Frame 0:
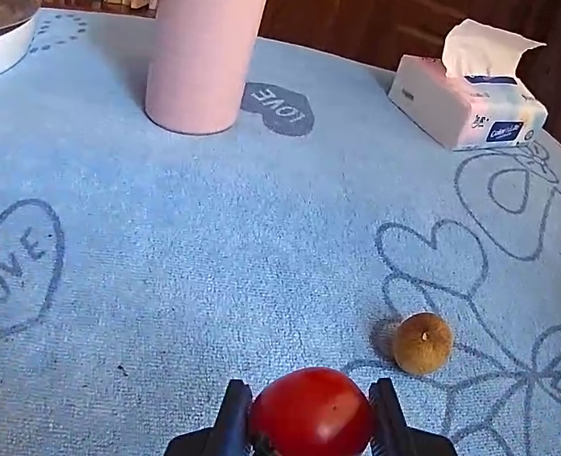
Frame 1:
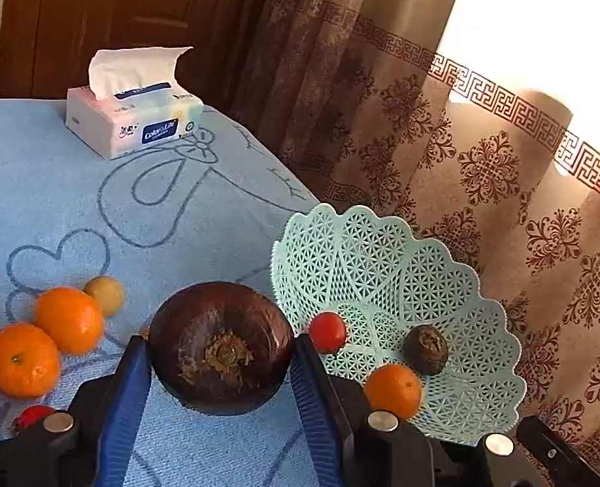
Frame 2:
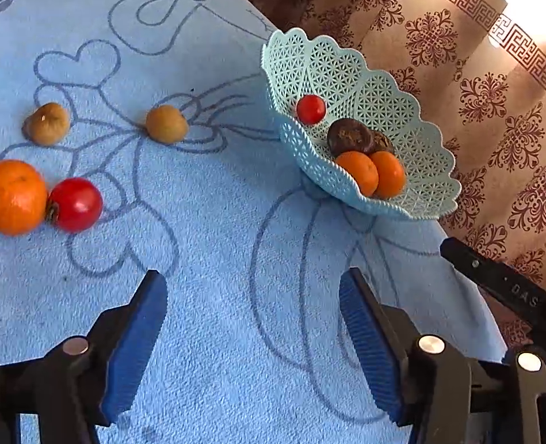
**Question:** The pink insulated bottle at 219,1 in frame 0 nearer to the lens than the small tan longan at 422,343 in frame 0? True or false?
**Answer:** False.

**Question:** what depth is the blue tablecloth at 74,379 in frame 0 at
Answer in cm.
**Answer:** 16.0 centimeters.

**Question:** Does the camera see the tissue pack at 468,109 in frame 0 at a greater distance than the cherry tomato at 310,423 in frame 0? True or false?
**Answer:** True.

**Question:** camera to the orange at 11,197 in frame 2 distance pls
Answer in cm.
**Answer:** 13.1 centimeters.

